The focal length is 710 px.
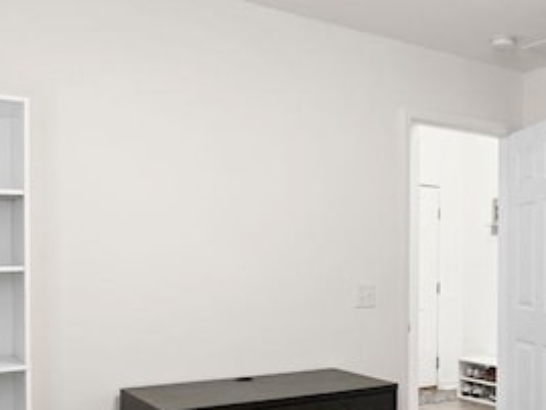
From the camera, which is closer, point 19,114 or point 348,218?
point 19,114

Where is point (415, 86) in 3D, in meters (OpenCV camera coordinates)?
(0.78, -0.64, 3.95)

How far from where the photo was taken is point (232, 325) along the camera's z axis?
3302mm

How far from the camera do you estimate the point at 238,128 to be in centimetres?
341

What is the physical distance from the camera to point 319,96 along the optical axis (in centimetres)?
365

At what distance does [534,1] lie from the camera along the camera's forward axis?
3274 mm

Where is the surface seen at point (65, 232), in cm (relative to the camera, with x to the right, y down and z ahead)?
(-82, 12, 297)

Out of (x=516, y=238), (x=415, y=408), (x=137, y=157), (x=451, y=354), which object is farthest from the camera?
(x=451, y=354)

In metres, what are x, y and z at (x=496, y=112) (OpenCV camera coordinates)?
(1.34, -0.55, 4.26)

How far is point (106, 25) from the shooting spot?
10.3 ft

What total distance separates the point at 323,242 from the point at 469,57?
145cm

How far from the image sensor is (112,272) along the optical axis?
9.99 ft

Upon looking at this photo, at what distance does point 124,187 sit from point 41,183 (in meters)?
0.33

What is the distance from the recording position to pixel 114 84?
3.13 meters

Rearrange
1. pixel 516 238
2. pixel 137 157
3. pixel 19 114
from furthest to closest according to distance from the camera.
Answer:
pixel 516 238
pixel 137 157
pixel 19 114

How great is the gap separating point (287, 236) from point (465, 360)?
3718 mm

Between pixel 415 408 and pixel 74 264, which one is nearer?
pixel 74 264

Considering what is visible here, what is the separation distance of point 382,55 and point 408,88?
0.23m

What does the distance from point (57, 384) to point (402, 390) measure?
1907mm

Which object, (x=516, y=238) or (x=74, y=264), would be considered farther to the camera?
(x=516, y=238)

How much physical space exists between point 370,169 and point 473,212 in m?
3.55

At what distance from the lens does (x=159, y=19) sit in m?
3.26

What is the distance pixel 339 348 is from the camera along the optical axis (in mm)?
3601
